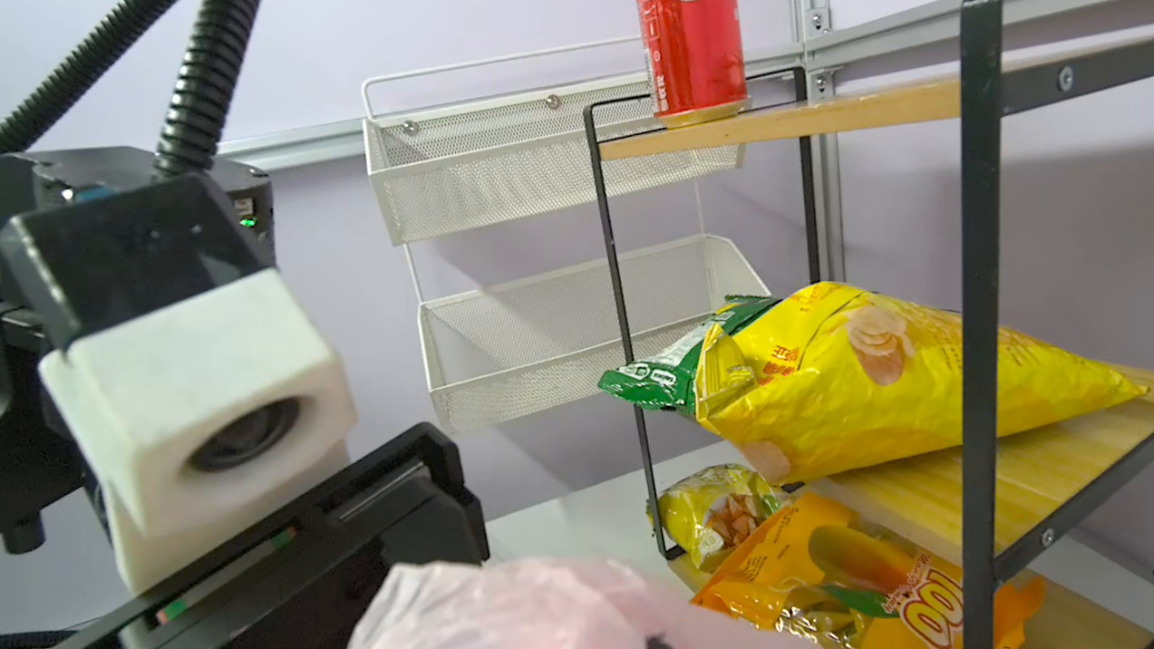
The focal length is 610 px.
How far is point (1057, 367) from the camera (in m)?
0.288
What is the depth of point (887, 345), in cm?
27.2
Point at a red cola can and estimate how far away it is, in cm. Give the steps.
Location: (690, 12)
Endpoints: (640, 22), (737, 10)
Size in pixels = √((737 - 640)² + (22 - 10)²) = 98 px
Real size ≈ 6.2 cm
Depth = focal length · real size / size in pixels = 610 · 6.2 / 98 = 38.6 cm
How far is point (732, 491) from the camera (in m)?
0.515
